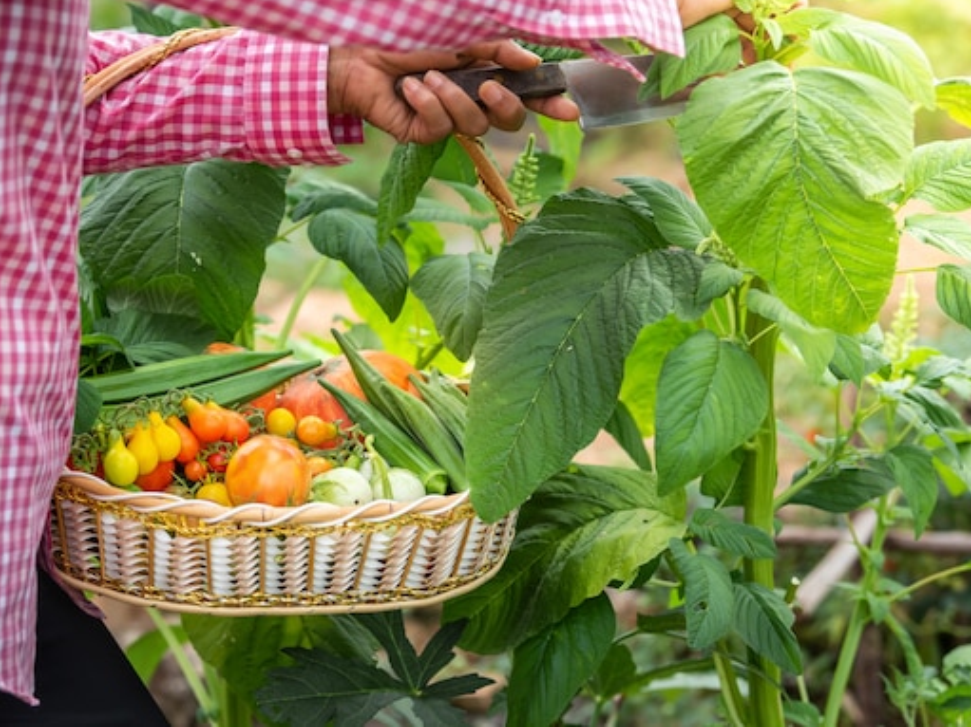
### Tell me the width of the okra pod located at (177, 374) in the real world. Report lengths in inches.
Approx. 1.0 in

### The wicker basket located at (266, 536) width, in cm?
Approx. 39.9 cm

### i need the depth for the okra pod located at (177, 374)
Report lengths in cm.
Approx. 200.2 cm

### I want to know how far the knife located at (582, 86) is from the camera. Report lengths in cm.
Approx. 184.9 cm

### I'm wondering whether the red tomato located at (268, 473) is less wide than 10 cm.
Yes

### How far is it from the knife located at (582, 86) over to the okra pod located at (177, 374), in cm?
Approx. 42.7 cm

